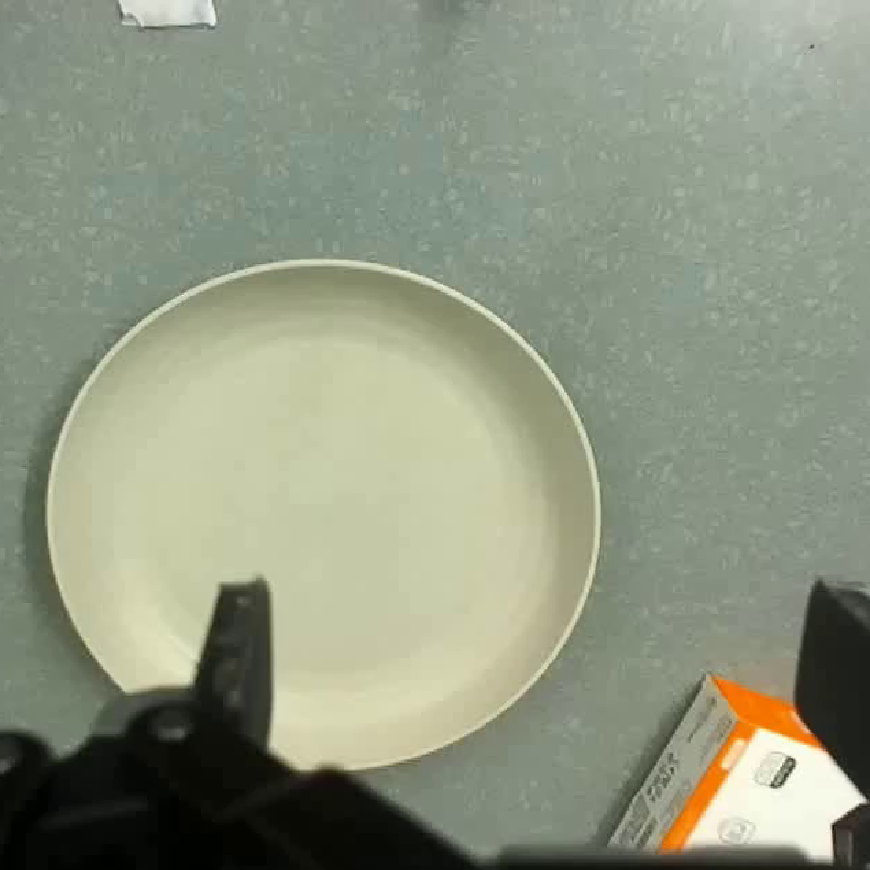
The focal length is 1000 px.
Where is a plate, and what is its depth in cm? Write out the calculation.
Location: (333, 481)
Edges: (74, 399), (581, 613)
Size in pixels = √((581 − 74)² + (613 − 399)²) = 550 px
True size ≈ 25.3 cm
Distance from the camera = focal length × true size / size in pixels = 1000 × 25.3 / 550 = 46.0 cm
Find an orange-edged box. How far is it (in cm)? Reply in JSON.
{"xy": [758, 810], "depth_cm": 49.6}
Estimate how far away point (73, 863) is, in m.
0.112
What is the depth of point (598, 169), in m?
0.434
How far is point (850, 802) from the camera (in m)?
0.494
